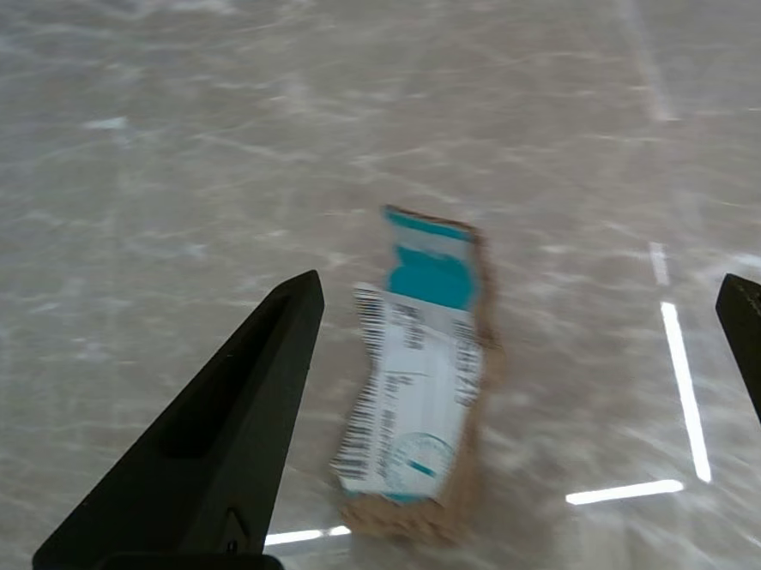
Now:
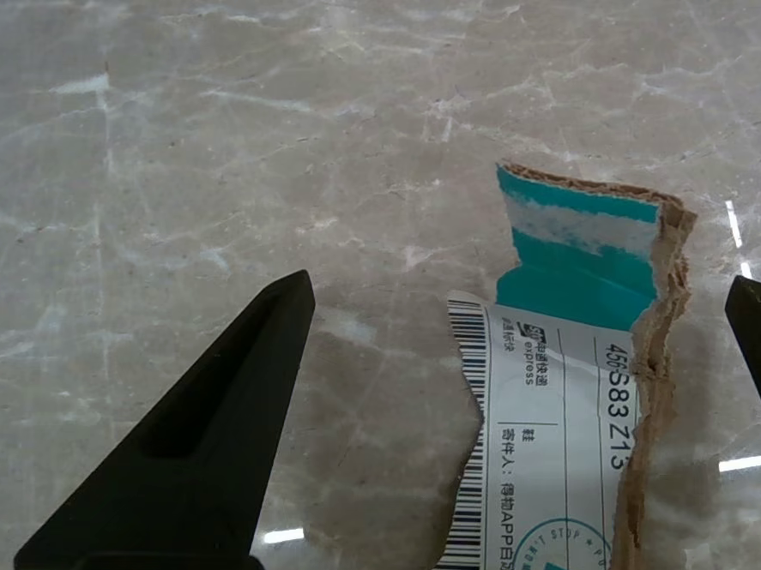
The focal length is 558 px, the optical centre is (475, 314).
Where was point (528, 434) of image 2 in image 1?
[404, 379]
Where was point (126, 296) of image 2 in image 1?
[129, 274]
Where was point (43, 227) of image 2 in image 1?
[69, 222]
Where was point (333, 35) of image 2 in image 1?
[292, 103]
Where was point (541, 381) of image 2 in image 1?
[417, 346]
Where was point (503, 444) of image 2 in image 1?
[387, 385]
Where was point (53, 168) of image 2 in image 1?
[78, 181]
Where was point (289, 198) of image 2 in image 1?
[252, 214]
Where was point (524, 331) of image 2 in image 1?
[408, 312]
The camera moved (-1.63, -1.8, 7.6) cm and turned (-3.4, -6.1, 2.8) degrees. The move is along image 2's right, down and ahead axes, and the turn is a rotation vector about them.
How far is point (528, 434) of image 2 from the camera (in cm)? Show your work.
Same point in image 1: (404, 379)
Lens distortion: small
With the camera's turn undone = (404, 379) rotated by (3.4, 6.1, -2.8) degrees = (466, 347)
Shift in y = 347 - 434 = -87 px
Pixels from centre = 347 - 314 = 33 px
Depth = (focal length * move down - pixels from centre * move ahead) / shift = (558 * (-1.8) - 33 * 7.6) / (-87) = (-1004.4 - 250.8) / (-87) = -1255.2 / (-87) = 14.4 cm
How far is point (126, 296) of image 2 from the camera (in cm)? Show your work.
Same point in image 1: (129, 274)
Lens distortion: small
With the camera's turn undone = (129, 274) rotated by (3.4, 6.1, -2.8) degrees = (203, 258)
Shift in x = 203 - 126 = 77 px
Pixels from centre = 203 - 475 = -272 px
Depth = (focal length * move right - pixels from centre * move ahead) / shift = (558 * (-1.63) - (-272) * 7.6) / 77 = (-909.54 - (-2067.2)) / 77 = 1157.66 / 77 = 15.0 cm
